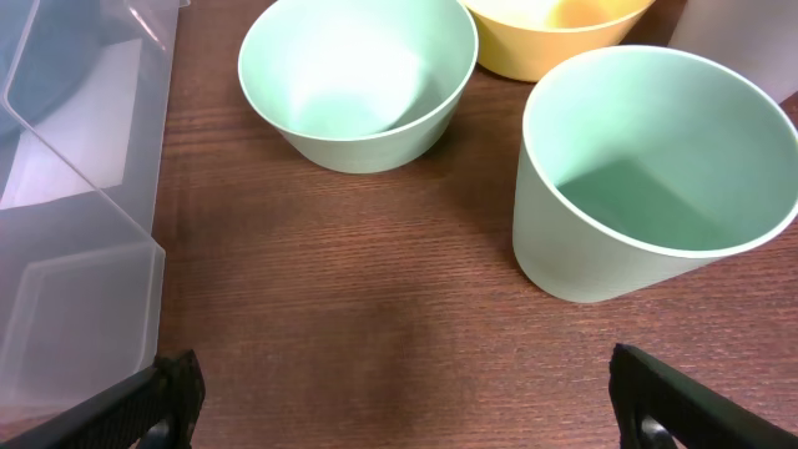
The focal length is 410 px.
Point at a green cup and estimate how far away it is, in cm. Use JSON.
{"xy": [657, 186], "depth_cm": 16.6}
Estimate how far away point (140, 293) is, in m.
0.194
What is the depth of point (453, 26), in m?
0.213
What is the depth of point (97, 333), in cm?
16.8
